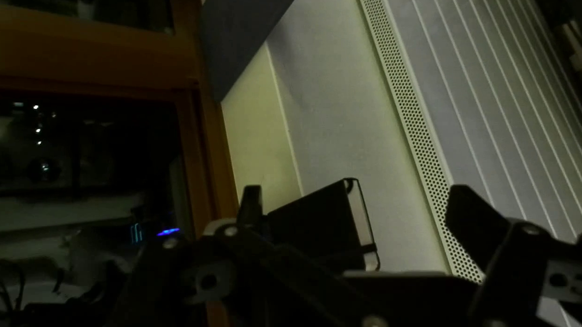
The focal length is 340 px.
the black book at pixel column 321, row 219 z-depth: 10.5 inches.
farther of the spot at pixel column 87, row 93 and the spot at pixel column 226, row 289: The spot at pixel column 87, row 93.
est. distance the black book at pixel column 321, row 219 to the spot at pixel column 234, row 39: 10.7 inches.
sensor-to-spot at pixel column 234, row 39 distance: 16.8 inches.
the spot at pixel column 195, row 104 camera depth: 20.5 inches.
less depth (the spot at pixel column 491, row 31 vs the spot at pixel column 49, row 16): The spot at pixel column 49, row 16.
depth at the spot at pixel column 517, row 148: 21.1 inches.
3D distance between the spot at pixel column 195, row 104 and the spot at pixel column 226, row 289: 17.4 inches.
